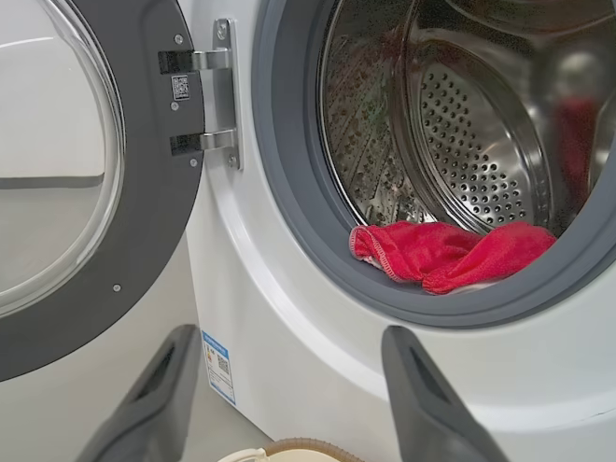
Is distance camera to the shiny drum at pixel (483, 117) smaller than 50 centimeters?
no

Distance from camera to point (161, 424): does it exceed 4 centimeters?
yes

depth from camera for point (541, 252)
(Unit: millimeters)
374 millimeters

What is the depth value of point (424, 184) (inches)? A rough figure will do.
32 inches

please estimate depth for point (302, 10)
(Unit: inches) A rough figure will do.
17 inches

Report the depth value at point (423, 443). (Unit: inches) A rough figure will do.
3 inches

